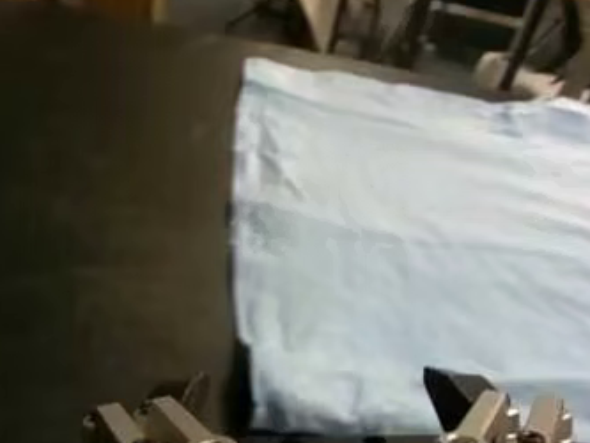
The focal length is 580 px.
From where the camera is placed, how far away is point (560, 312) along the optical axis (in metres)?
0.34

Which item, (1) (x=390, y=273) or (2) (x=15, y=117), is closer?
(1) (x=390, y=273)

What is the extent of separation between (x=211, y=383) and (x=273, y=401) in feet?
0.09

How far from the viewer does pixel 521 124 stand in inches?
22.74

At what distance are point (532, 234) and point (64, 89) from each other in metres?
0.35

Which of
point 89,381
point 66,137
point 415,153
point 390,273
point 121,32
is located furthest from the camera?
point 121,32

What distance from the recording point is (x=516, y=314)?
327mm

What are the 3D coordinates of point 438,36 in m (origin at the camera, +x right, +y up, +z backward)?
(0.967, 1.243, -3.963)

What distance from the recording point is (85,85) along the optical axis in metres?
0.45

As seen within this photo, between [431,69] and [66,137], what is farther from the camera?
[431,69]

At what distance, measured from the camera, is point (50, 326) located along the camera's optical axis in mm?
246

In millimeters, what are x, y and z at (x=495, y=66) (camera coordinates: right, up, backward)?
(998, 769, -2921)

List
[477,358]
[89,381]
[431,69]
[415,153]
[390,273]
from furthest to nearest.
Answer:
[431,69], [415,153], [390,273], [477,358], [89,381]

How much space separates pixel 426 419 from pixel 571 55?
9.811ft

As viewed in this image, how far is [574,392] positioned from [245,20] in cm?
347.0

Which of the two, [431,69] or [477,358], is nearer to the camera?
[477,358]

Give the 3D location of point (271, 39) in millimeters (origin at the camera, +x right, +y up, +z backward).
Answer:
(-130, 1014, -3307)

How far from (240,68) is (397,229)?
258 millimetres

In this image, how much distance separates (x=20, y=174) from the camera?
0.33 metres

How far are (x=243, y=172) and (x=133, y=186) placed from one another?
74mm

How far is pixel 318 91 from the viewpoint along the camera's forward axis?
533mm

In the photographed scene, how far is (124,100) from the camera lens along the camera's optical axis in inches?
17.38

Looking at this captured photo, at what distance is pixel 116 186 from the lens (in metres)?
0.34
